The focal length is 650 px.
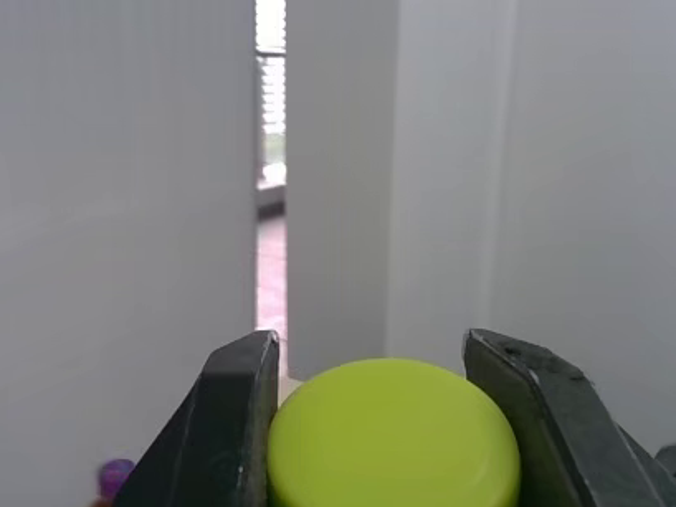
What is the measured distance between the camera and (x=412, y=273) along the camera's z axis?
92.8cm

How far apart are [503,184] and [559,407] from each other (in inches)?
37.50

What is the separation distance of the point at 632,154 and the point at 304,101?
451 mm

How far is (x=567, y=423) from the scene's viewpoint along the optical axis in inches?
2.71

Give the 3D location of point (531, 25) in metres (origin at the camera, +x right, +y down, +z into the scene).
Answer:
(0.268, -0.315, 0.923)

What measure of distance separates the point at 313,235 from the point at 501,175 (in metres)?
0.297

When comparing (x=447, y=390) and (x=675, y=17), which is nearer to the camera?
(x=447, y=390)

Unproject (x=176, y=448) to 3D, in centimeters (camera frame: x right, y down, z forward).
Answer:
(-1.7, 2.0, 6.7)

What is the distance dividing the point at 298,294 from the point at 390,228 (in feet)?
0.728

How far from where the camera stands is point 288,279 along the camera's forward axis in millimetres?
1030

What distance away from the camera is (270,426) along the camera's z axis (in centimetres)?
7.9

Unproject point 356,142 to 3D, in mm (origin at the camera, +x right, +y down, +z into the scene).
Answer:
(24, -148, 885)

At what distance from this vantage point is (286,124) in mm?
939

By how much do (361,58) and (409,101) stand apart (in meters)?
0.085

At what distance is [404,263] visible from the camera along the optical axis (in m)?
0.908

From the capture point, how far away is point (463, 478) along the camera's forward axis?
0.228 feet

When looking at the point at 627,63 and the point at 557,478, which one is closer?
the point at 557,478

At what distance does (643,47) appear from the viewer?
2.836 ft

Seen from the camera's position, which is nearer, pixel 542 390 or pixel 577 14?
pixel 542 390

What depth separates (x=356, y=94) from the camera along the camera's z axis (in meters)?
0.867
